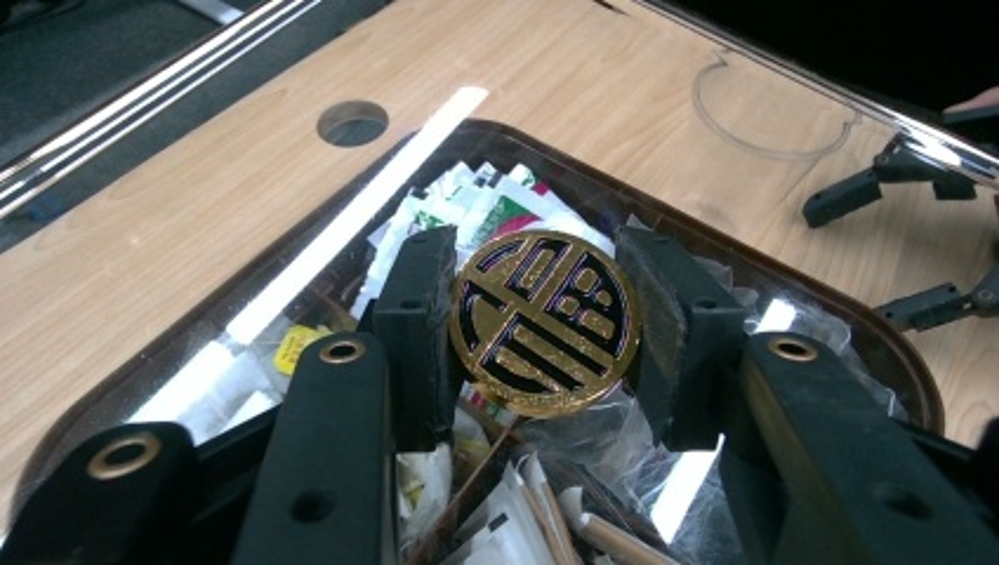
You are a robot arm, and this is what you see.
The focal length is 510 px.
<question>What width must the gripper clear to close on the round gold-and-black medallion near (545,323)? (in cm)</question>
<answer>3.6 cm</answer>
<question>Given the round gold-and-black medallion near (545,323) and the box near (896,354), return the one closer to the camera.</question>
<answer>the round gold-and-black medallion</answer>
